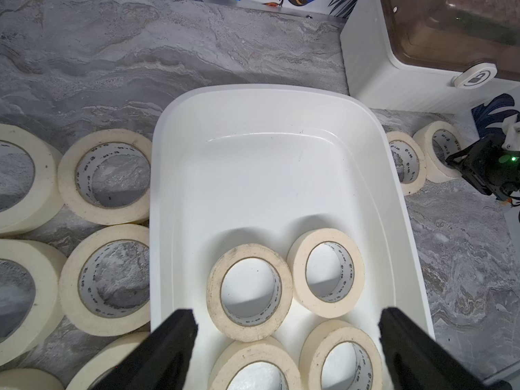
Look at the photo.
Q1. how far sideways is the cream art tape roll at (15, 221) from the tool tip
Give it in meters.
A1. 0.291 meters left

Q2. Give me the depth of the cream art tape roll at (15, 221). Give it in meters.
A2. Around 0.246 meters

